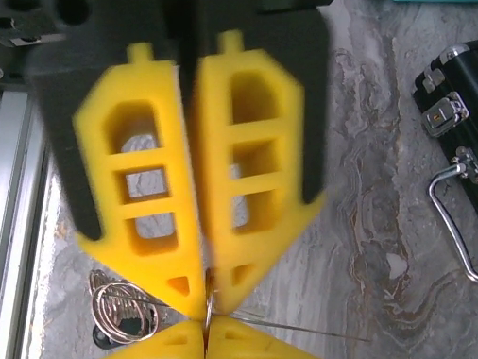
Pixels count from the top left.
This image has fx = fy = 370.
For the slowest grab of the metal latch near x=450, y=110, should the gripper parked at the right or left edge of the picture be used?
left

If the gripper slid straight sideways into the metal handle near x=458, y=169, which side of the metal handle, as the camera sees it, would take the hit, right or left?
left

